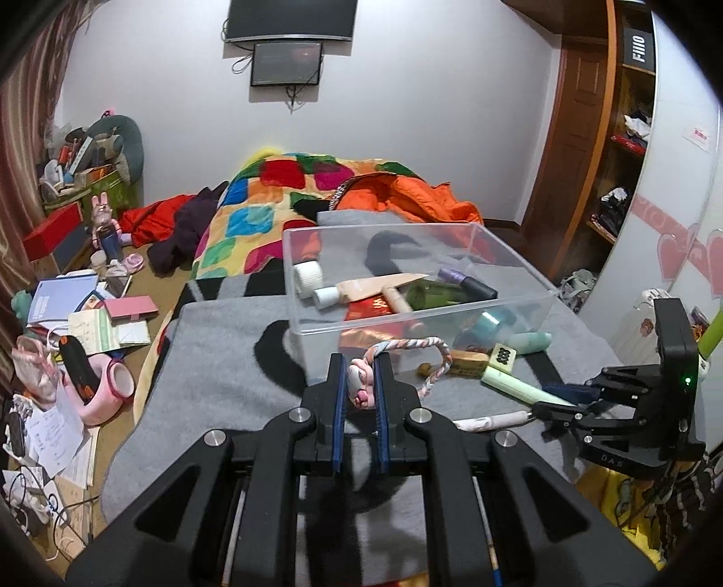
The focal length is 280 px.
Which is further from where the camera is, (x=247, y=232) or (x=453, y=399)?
(x=247, y=232)

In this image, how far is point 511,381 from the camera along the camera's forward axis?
0.216 meters

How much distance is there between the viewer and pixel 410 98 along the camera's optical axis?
4.868 feet

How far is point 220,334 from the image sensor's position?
25.4 centimetres

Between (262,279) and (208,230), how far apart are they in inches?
17.96

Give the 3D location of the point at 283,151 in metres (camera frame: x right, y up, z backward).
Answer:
(-0.496, 0.885, -1.544)

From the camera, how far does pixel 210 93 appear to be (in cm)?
114.4

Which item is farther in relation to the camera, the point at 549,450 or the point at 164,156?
the point at 164,156

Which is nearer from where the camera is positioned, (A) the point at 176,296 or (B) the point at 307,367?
(B) the point at 307,367

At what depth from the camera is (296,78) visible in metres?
1.201

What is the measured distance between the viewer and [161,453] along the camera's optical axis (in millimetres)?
144

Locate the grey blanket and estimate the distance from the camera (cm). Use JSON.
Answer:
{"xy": [217, 375], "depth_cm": 21.3}

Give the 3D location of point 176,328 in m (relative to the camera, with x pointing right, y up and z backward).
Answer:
(-0.201, -0.039, -0.251)

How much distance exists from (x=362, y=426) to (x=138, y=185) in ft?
6.701

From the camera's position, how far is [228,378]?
21.2cm

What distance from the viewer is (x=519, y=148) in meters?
1.860

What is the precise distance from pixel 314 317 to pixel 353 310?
0.044 metres

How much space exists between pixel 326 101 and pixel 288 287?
1.663 m
